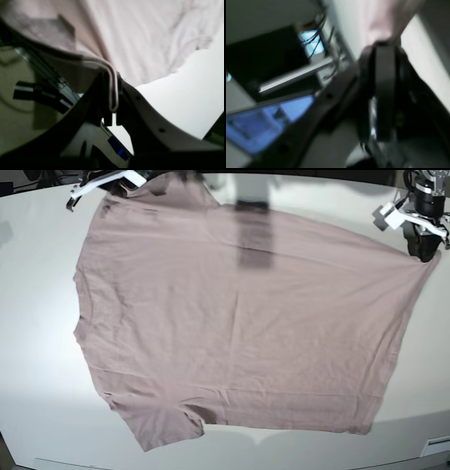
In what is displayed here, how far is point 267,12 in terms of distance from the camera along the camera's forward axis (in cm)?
66.8

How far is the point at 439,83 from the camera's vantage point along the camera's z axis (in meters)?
0.15

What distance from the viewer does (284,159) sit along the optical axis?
2.54 inches

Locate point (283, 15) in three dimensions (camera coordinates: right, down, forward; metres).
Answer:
(-0.147, -0.194, 0.678)

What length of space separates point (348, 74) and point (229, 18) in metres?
0.67

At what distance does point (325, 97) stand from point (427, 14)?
9.0 centimetres

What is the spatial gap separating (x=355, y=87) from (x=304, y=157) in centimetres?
3.8

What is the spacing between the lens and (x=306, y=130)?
73 mm

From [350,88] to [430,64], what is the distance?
89mm

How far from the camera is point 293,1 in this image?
0.65 metres

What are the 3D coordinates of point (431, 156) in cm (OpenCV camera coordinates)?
(3.1, 2.4, 7.1)

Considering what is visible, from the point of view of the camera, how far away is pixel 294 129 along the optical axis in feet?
0.24

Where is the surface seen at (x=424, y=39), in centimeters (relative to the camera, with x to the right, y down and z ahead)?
(6.0, -3.1, 15.0)

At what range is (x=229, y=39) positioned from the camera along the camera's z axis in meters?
0.71

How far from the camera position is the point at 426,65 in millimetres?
162

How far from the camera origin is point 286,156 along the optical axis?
6.5 centimetres
